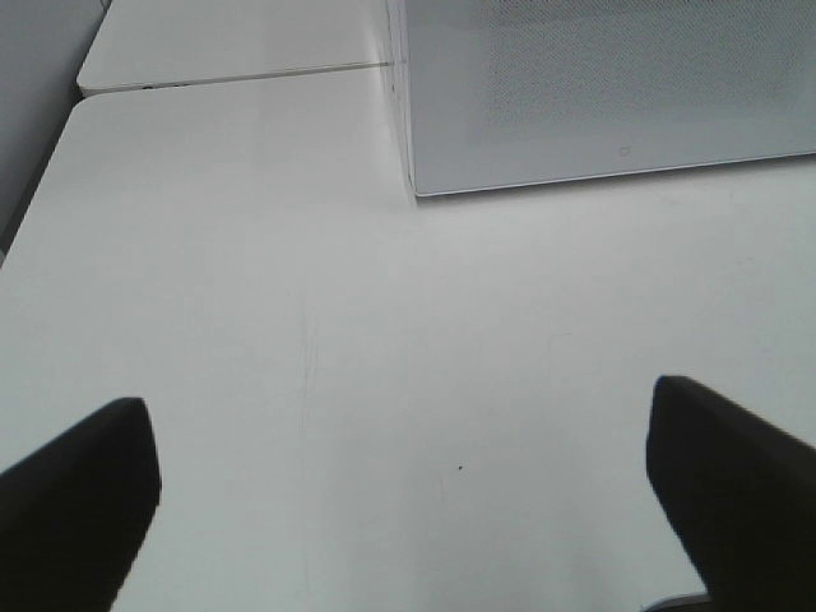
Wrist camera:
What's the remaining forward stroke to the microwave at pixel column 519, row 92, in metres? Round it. Roughly 0.38 m
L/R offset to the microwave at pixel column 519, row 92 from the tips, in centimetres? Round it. 9 cm right
